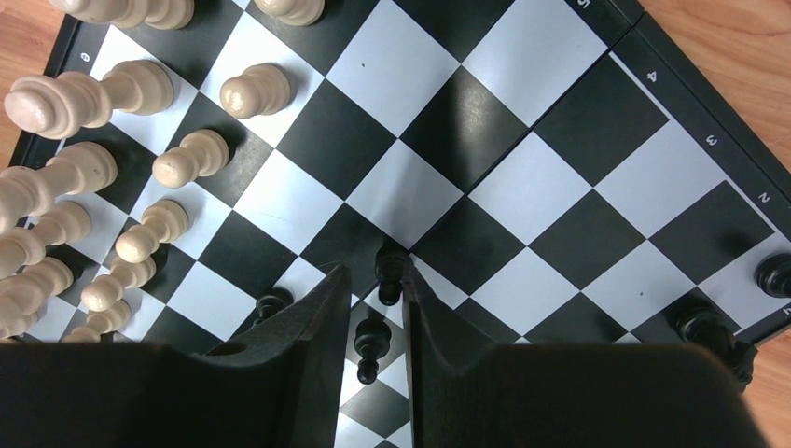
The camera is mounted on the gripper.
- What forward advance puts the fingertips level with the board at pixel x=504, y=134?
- 3.0 cm forward.
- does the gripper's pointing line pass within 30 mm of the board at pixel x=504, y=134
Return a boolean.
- False
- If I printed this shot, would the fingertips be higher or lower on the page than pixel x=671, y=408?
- Higher.
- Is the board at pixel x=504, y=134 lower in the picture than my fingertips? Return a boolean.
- False.
